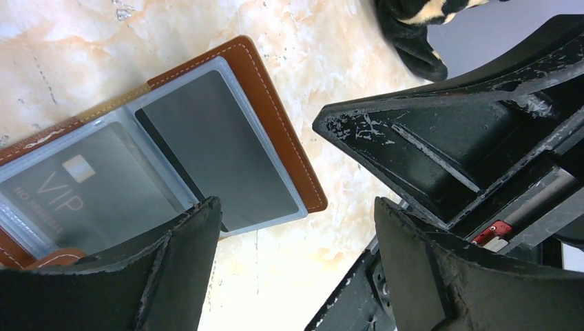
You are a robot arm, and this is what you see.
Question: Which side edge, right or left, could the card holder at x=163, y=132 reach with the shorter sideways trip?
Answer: left

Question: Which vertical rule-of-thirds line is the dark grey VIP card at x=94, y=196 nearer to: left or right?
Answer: left

